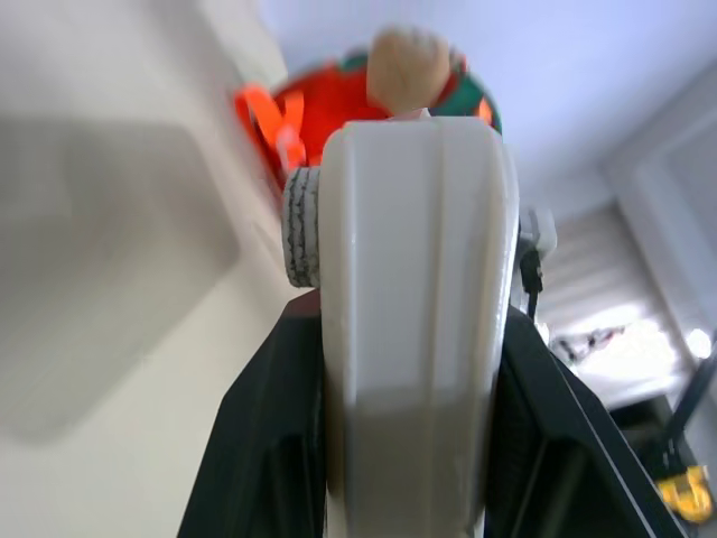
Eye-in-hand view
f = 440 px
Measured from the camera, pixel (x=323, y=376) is 6.4 cm away.
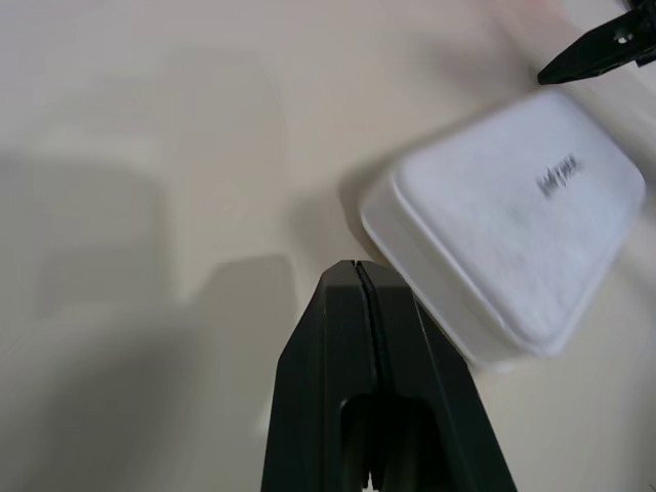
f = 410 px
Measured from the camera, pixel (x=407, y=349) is 6.3 cm away.
